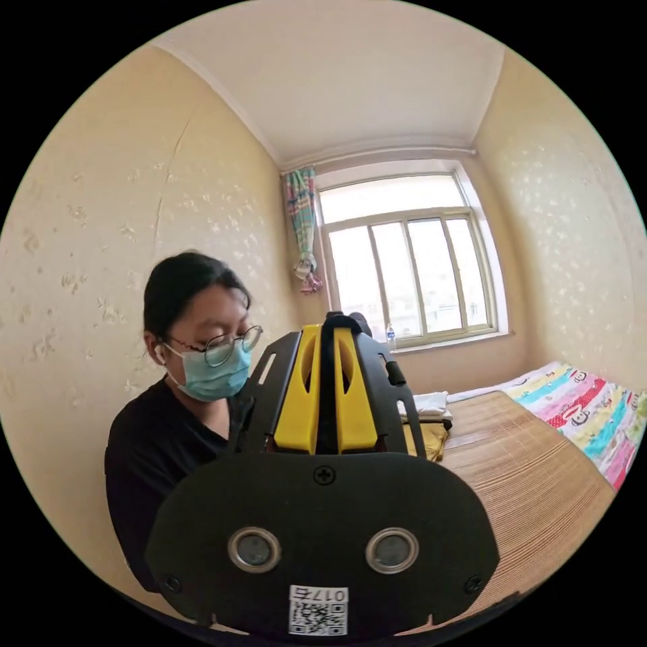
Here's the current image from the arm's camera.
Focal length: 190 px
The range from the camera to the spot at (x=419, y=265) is 1.75 metres.
